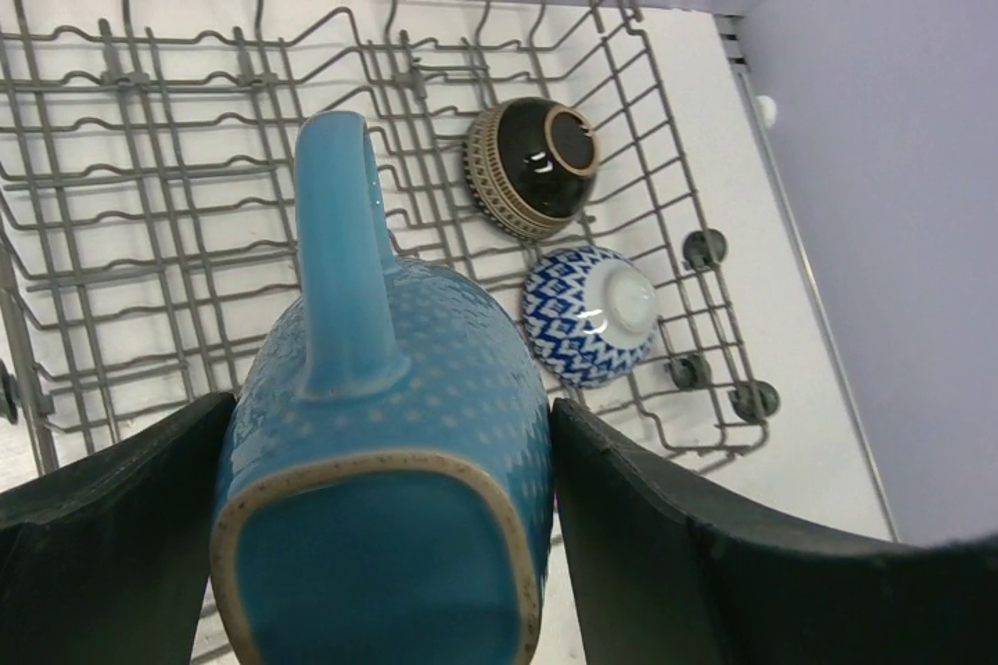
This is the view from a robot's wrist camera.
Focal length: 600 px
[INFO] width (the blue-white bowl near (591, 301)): 9.8 cm.
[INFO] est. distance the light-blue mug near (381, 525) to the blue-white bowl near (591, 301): 37.0 cm.
